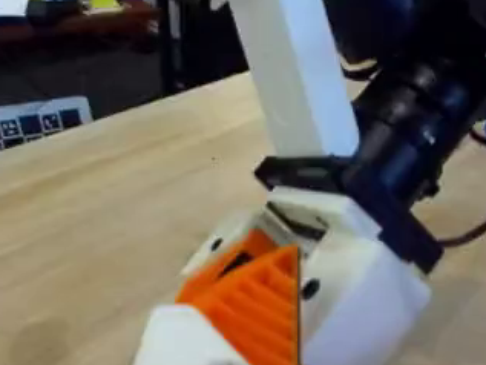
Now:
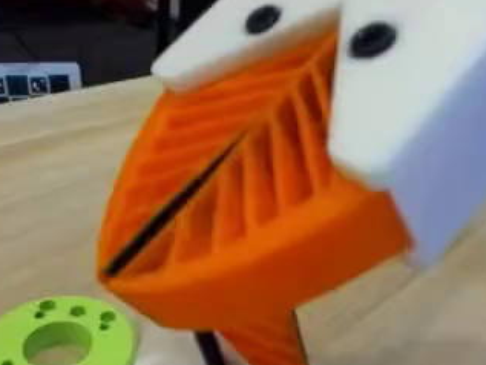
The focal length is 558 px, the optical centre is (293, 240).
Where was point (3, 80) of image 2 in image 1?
[16, 121]
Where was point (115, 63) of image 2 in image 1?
[123, 90]
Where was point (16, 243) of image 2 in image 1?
[35, 282]
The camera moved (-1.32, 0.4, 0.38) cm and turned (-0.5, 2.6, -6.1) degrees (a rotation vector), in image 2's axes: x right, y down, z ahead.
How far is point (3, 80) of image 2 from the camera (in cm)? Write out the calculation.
Match in image 1: (16, 121)
Lens distortion: small
With the camera's turn undone = (16, 121) rotated by (0.5, -2.6, 6.1) degrees = (-2, 82)
Shift in x = -2 - 3 = -5 px, too small to triangulate
Depth by eye ≈ 144.4 cm
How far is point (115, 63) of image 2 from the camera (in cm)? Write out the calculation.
Match in image 1: (123, 90)
Lens distortion: small
With the camera's turn undone = (123, 90) rotated by (0.5, -2.6, 6.1) degrees = (112, 64)
Shift in x = 112 - 115 = -3 px, too small to triangulate
Depth by eye ≈ 292.3 cm
